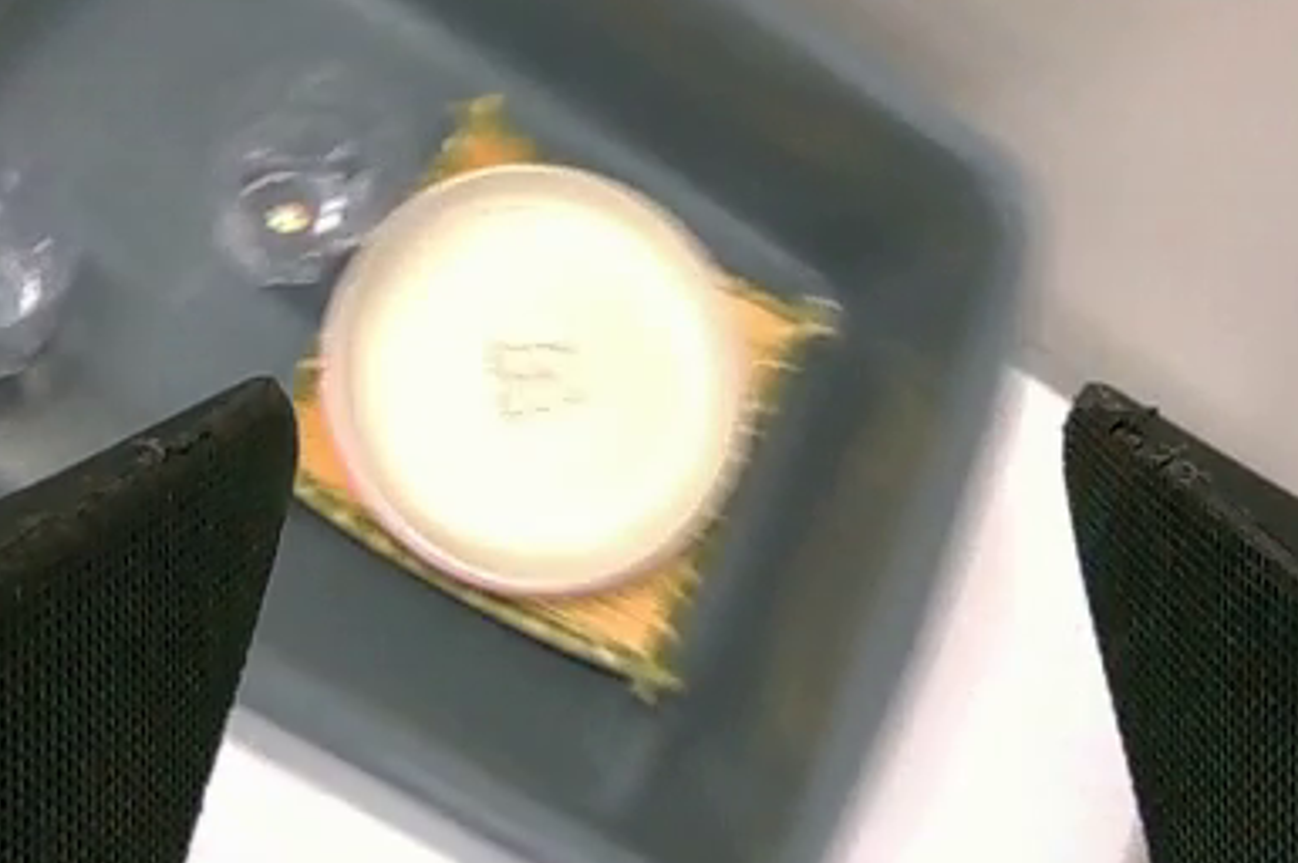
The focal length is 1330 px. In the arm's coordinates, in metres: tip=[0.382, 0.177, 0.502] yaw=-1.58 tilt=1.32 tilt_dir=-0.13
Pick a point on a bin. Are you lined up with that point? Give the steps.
Bin: at (783, 807)
Going straight down, the gripper lands at: (294, 683)
Offset right in the picture ≈ 0.181 m
Offset up in the picture ≈ -0.037 m
Picture right, in the arm's axes = (cos(yaw), sin(yaw)) = (cos(-1.58), sin(-1.58)) = (-0.009, -1.000)
Picture up, in the arm's axes = (-sin(yaw), cos(yaw)) = (1.000, -0.009)
Move = offset right × picture right + offset up × picture up = 0.181 × (-0.009, -1.000) + (-0.037) × (1.000, -0.009) = (-0.039, -0.181) m
Goal = tip + move = (0.382, 0.177) + (-0.039, -0.181) = (0.343, -0.004) m
Distance to move = √((-0.039)² + (-0.181)²) = 0.185 m
Lined up (within 0.02 m)? 0.185 ≥ 0.02, so no
